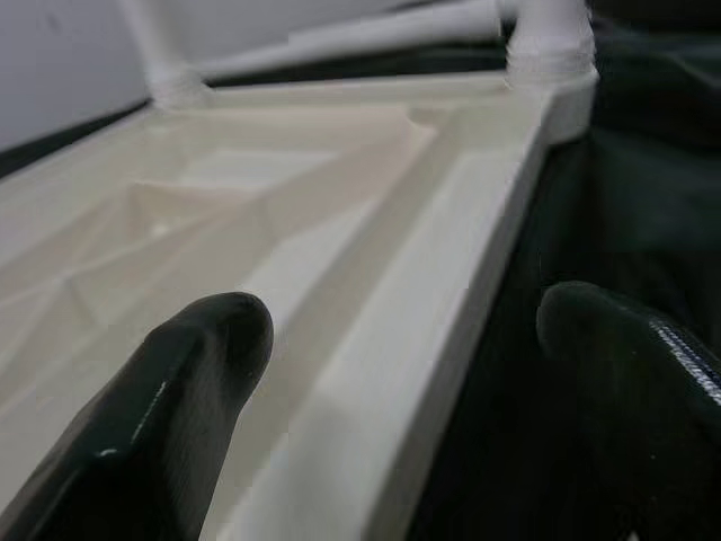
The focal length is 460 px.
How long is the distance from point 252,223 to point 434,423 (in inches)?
5.86

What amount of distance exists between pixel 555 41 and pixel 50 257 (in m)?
0.316

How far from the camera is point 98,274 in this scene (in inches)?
8.76

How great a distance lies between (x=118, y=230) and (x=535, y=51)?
265mm

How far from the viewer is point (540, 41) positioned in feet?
0.861

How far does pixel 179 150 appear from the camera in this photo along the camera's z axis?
0.371 meters

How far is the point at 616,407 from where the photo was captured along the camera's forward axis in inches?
2.99

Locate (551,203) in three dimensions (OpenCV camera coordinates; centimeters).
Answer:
(9.7, -3.4, 23.9)

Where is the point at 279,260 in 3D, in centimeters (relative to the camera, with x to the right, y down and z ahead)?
(-4.4, -0.4, 23.2)

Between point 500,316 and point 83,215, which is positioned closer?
point 500,316

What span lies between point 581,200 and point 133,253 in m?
0.230

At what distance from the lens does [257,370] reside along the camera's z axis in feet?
0.315

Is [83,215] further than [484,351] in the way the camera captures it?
Yes

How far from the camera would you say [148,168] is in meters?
0.344

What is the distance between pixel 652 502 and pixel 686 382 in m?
0.021

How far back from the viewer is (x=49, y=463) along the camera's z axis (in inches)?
2.16

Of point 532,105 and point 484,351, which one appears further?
point 532,105

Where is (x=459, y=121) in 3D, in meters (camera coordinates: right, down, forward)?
(0.058, -0.093, 0.287)

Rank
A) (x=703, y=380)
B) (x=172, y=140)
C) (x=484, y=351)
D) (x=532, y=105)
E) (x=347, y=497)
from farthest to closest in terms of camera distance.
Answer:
(x=172, y=140) → (x=532, y=105) → (x=484, y=351) → (x=347, y=497) → (x=703, y=380)

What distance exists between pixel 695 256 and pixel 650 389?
16.9 centimetres

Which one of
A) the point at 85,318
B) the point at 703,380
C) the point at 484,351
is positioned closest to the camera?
the point at 703,380

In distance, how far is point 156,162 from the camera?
0.349 meters

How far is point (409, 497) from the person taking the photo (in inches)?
4.95
